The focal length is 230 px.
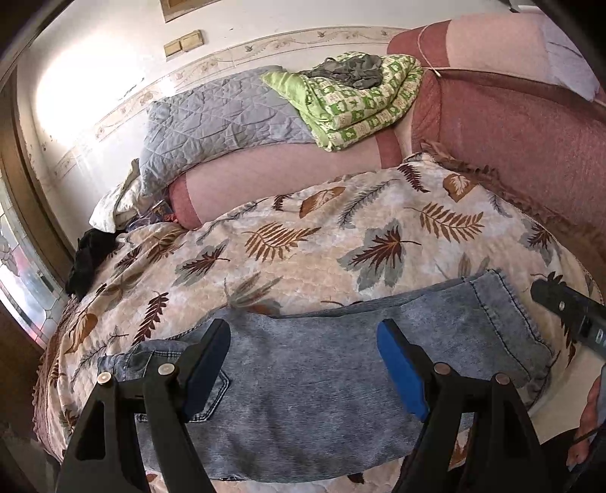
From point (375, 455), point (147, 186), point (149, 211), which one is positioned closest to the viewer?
point (375, 455)

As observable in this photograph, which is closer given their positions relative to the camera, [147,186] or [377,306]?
[377,306]

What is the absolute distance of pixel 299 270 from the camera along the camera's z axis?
403 millimetres

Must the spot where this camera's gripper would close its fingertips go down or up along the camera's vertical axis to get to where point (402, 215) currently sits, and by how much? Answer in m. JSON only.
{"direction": "up", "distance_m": 0.126}

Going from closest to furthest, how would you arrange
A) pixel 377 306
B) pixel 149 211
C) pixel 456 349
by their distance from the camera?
pixel 456 349 → pixel 377 306 → pixel 149 211

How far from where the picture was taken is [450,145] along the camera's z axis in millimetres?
606

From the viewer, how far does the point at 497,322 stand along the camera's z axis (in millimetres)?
202

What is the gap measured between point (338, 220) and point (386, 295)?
0.751 ft

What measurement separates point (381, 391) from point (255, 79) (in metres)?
0.88

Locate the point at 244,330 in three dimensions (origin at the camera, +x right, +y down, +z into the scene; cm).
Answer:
(-7.9, 9.5, 30.3)

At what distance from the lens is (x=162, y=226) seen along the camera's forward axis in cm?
67.1

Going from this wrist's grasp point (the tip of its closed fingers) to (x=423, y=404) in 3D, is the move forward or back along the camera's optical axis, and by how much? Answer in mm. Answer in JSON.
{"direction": "back", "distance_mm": 70}

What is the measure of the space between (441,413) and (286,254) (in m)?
0.40

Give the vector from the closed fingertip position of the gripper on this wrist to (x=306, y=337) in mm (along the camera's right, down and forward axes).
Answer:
(5, 62, 153)

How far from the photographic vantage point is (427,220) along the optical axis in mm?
418

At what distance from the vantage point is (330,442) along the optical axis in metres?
0.17

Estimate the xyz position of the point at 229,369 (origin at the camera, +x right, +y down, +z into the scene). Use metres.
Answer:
(-0.093, 0.137, 0.263)

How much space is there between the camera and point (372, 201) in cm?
52.1

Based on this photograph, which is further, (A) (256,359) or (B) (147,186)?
(B) (147,186)

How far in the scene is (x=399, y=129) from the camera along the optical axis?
66.7 centimetres

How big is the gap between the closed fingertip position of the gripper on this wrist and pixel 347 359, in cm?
14.8

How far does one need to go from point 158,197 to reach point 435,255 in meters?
0.81

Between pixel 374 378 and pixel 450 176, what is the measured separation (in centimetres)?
59.3

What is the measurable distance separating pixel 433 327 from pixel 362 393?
4.46 inches

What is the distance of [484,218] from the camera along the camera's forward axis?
37.5 cm

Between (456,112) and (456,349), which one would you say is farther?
(456,112)

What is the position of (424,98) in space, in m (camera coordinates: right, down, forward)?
(0.413, -0.546, 0.560)
